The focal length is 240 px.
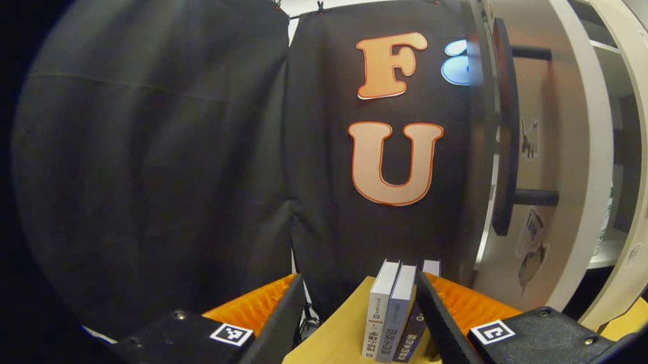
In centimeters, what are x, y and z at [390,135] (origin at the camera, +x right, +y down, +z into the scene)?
(23.3, -18.7, 79.5)

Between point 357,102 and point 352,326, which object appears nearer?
point 352,326

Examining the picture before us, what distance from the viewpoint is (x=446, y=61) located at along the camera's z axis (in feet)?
2.157

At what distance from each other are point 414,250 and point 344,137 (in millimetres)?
558

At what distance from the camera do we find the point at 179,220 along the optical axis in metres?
0.512

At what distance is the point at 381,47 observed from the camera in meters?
0.778

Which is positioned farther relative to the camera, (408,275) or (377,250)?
(377,250)

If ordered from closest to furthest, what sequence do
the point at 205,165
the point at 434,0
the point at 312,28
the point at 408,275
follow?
the point at 408,275 → the point at 205,165 → the point at 434,0 → the point at 312,28

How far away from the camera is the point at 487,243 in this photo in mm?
281

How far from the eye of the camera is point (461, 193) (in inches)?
27.47

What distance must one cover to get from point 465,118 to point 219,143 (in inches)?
30.79

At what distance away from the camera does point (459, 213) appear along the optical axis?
0.707 m

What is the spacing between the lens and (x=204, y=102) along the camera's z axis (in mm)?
556

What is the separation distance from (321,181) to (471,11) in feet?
2.673

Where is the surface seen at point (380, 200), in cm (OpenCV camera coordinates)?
(20.6, 7.8, 84.2)

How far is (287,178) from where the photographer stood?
3.072 ft

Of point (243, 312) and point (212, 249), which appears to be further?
point (212, 249)

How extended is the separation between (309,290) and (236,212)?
58.6 centimetres

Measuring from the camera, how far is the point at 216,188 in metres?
0.629

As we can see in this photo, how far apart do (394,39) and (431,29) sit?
16.3cm

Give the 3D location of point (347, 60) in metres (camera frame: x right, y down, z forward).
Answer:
(0.082, -0.567, 0.857)

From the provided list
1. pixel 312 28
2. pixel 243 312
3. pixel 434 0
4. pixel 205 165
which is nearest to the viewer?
pixel 243 312

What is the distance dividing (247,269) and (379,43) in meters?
1.097
